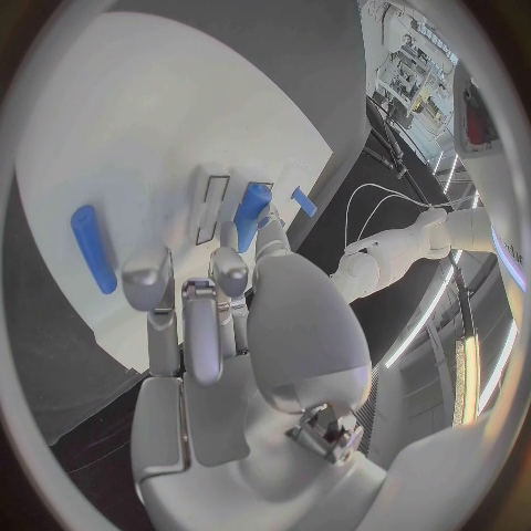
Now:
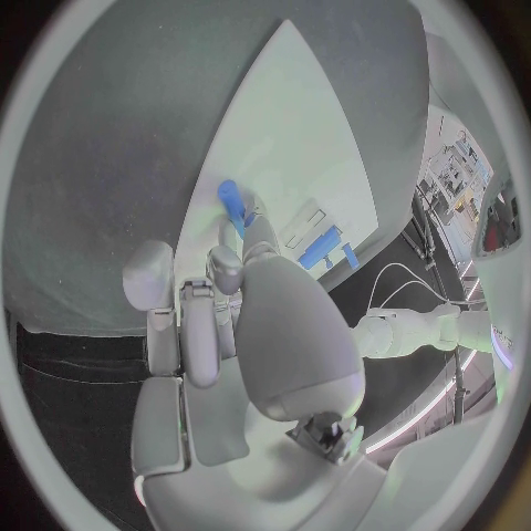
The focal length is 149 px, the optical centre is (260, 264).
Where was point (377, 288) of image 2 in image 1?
[350, 218]
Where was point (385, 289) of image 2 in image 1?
[359, 216]
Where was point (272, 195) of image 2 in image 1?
[130, 206]
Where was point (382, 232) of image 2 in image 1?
[340, 158]
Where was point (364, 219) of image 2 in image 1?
[308, 152]
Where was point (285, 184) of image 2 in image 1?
[137, 180]
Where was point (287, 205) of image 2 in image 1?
[162, 201]
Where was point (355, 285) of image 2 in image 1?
[328, 223]
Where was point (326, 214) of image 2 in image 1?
[231, 175]
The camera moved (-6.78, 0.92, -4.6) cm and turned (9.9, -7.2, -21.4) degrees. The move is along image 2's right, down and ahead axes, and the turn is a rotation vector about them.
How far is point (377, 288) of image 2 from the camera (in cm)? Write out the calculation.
In image 1: (350, 218)
Lens distortion: too large to triangulate
Depth by eye: about 61.2 cm
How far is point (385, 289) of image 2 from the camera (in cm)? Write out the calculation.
In image 1: (359, 216)
Lens distortion: too large to triangulate
Depth by eye: about 58.1 cm
